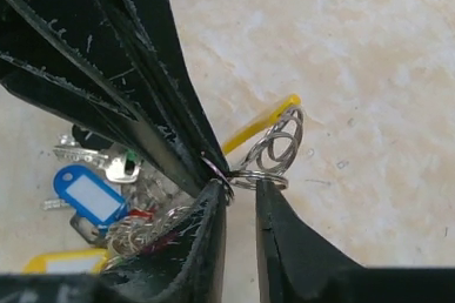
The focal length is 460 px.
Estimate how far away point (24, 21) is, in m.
0.133
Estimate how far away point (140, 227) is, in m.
0.266
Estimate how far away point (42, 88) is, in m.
0.153
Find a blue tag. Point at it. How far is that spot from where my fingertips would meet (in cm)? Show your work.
Where the fingertips would meet: pixel (243, 189), depth ≈ 14.9 cm
Blue tag: pixel (86, 193), depth ≈ 26.8 cm
Forward = object depth - fingertip depth = 26.8 - 14.9 = 11.9 cm
Right of the fingertips ≈ -9.4 cm
Down from the fingertips ≈ 1.8 cm
Straight-line distance = sqrt(forward^2 + right^2 + down^2) = sqrt(11.9^2 + (-9.4)^2 + 1.8^2) = 15.3 cm
